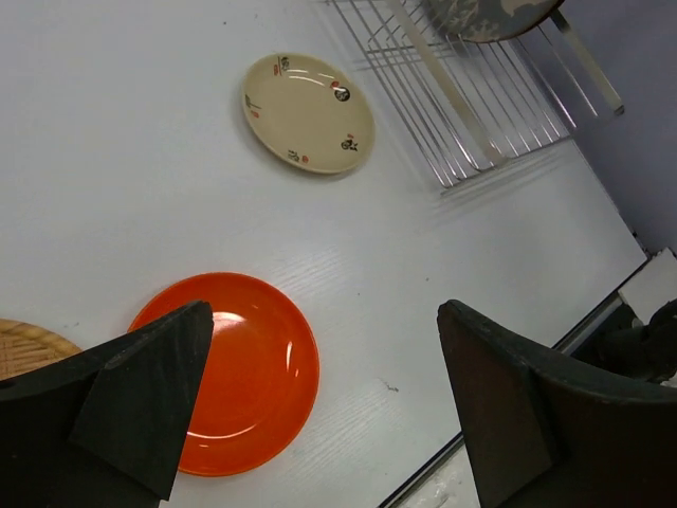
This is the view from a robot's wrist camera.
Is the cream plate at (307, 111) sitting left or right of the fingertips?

left

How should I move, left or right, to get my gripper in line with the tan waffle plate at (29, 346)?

left

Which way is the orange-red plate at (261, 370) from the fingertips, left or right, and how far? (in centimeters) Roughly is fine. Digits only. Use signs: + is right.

-6

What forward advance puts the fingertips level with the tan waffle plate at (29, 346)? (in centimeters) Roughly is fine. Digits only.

4

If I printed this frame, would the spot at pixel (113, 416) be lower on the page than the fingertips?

yep

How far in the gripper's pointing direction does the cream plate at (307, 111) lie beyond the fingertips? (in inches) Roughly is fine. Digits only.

13

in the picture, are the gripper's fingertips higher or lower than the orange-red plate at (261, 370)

higher

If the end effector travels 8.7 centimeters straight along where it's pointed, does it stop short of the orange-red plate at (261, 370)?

nope

